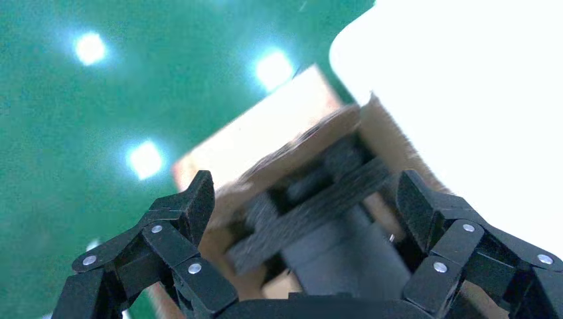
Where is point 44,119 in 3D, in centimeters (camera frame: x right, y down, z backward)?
(-43.0, -7.9, -51.6)

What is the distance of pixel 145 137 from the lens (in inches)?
19.23

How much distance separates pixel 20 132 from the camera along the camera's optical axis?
0.524 meters

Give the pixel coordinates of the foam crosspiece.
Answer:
(312, 206)

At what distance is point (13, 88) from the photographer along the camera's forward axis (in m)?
0.522

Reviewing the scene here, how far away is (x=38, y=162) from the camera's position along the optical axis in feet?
1.709

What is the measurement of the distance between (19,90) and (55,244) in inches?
11.33

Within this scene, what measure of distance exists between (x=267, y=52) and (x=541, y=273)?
434mm

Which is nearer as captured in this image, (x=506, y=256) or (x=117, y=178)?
(x=506, y=256)

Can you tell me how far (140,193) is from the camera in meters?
0.493

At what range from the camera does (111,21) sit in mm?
490

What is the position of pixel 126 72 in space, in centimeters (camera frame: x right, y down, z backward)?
(-26.6, -15.4, -48.9)

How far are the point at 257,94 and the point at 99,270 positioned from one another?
15.61 inches

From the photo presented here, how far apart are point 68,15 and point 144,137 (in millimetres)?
257

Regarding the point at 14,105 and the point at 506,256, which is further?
the point at 14,105

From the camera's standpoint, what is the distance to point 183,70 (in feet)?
1.556

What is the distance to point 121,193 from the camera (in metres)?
0.498
